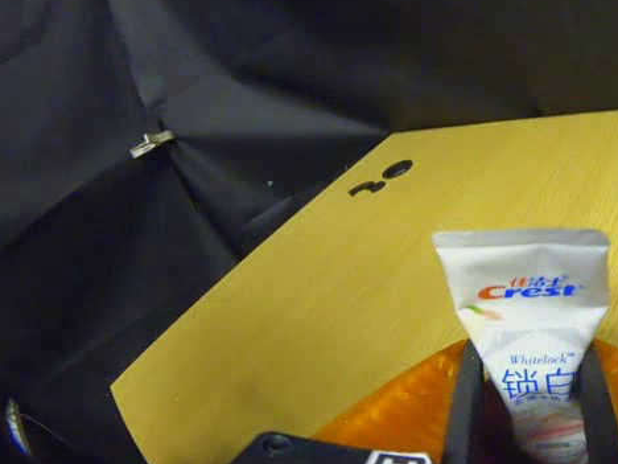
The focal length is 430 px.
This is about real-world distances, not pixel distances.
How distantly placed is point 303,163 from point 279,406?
0.54 m

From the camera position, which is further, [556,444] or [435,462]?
[556,444]

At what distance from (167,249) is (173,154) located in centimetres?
25.0

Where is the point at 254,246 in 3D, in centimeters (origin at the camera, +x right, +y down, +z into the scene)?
(-13.2, 4.1, 100.2)

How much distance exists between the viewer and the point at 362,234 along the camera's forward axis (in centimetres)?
50.7

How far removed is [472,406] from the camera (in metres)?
0.10

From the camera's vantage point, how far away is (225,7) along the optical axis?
678mm

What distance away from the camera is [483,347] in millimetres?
119

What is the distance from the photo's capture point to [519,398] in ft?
0.37

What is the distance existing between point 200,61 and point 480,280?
82.2cm

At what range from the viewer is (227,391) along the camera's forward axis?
39.9cm

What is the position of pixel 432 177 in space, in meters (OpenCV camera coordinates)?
(0.159, -0.079, 0.524)

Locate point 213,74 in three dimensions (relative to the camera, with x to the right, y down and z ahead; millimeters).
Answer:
(-216, -326, 785)

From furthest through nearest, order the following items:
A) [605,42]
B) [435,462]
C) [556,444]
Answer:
[605,42]
[556,444]
[435,462]

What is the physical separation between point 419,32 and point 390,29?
0.152ft

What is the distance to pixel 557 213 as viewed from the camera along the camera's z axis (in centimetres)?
32.5

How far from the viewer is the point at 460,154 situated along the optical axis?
533 mm

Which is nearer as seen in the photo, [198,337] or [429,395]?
[429,395]

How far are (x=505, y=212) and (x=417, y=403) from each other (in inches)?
12.65

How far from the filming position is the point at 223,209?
972 mm

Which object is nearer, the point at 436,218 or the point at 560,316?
the point at 560,316

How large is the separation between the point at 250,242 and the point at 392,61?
23.15 inches

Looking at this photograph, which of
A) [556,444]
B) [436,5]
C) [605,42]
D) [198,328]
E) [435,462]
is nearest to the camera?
[435,462]
